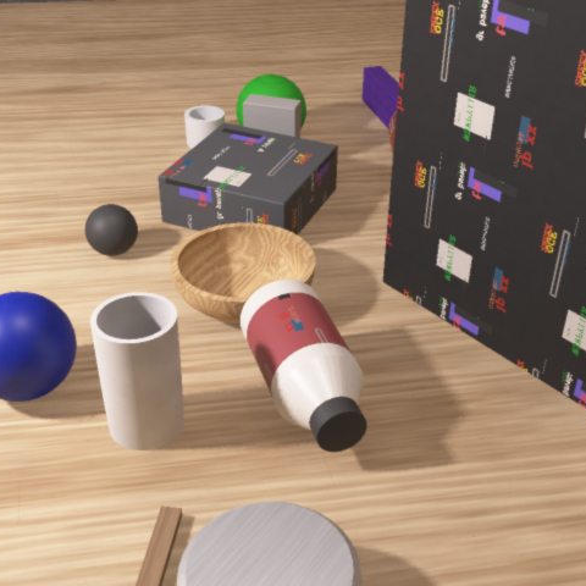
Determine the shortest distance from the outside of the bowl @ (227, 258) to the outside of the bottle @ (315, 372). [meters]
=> approx. 0.010 m
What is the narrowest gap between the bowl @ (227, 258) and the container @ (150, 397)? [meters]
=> approx. 0.066 m
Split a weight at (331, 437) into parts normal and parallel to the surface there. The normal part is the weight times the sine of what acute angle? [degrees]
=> approx. 0 degrees
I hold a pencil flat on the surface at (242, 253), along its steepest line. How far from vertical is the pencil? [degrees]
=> approx. 39 degrees
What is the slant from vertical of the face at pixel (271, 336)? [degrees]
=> approx. 44 degrees
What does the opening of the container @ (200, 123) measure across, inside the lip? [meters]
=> approx. 0.029 m
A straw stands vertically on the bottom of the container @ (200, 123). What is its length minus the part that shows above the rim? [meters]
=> approx. 0.023 m
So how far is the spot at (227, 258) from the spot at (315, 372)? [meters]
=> approx. 0.189 m
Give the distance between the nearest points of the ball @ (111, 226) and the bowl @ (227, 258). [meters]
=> approx. 0.051 m
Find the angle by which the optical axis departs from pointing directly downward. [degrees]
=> approx. 55 degrees
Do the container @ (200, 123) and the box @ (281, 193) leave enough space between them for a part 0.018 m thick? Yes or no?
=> yes
